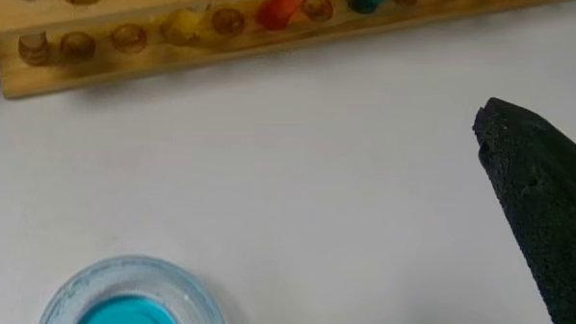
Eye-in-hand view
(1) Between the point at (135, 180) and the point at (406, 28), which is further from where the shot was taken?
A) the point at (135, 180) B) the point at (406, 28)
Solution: B) the point at (406, 28)
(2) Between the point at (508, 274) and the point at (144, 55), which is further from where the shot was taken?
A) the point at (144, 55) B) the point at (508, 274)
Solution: B) the point at (508, 274)
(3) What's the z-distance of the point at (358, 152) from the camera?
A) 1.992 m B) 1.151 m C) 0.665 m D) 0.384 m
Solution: D) 0.384 m
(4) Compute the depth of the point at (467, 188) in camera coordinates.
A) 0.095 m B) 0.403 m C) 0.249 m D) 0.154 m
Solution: B) 0.403 m
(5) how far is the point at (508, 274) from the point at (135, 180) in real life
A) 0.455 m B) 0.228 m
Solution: B) 0.228 m
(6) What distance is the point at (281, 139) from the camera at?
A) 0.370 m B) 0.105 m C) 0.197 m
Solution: A) 0.370 m
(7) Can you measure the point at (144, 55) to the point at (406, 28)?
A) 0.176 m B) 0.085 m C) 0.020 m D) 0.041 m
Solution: A) 0.176 m
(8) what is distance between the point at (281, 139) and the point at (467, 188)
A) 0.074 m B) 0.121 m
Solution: B) 0.121 m
